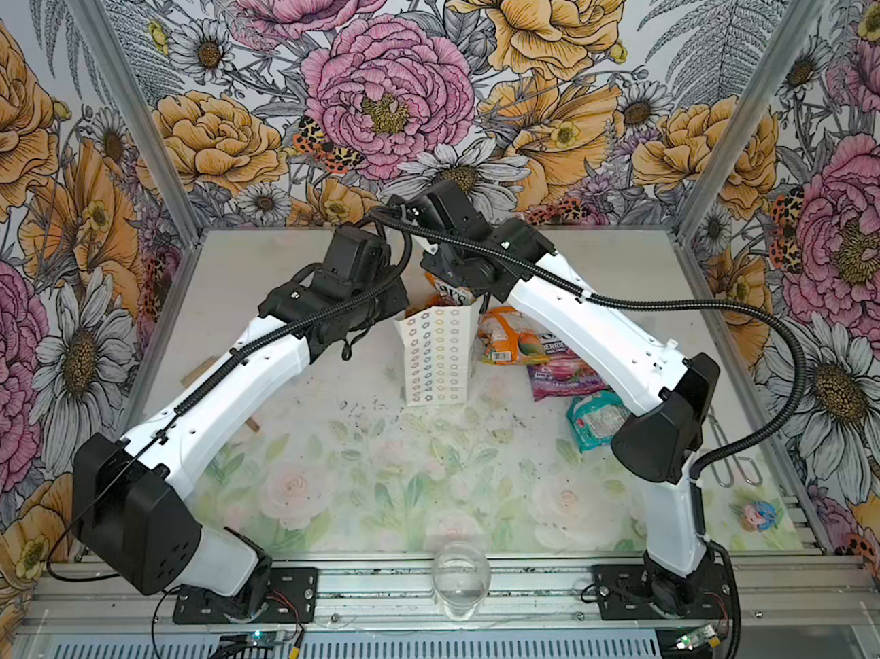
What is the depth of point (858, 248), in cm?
79.3
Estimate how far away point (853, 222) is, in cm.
80.0
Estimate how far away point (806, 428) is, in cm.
89.9
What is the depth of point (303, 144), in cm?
109.3
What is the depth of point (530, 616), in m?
0.751
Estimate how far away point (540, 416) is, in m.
0.940
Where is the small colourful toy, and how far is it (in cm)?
(759, 517), 77.4 cm
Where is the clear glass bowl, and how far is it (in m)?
(461, 571), 0.789 m
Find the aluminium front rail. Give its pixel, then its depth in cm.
(555, 613), 74.5 cm
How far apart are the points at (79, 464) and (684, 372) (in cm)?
54.3
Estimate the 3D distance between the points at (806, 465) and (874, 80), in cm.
63.2
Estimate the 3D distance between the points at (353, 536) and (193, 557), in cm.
38.4
